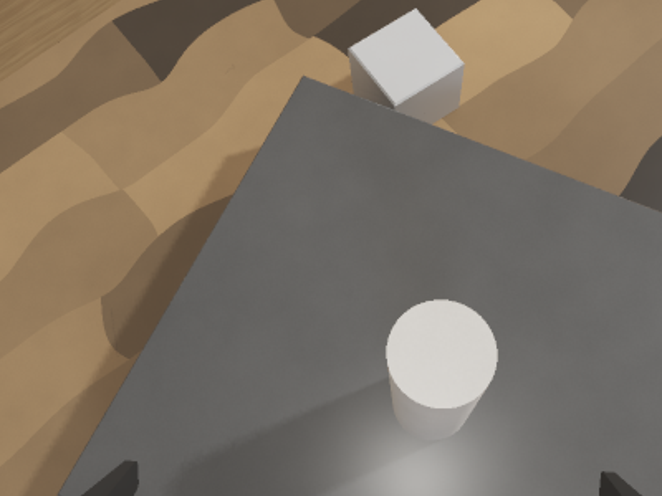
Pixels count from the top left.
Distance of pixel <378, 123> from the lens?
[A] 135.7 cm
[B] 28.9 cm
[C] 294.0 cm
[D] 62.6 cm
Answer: B
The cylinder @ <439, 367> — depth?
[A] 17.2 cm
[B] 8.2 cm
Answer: A
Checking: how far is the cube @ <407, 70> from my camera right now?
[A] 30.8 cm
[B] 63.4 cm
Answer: A
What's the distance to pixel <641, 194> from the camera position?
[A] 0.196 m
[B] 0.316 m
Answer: B
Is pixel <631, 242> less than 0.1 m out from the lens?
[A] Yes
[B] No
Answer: B
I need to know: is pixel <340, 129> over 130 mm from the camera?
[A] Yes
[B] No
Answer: A
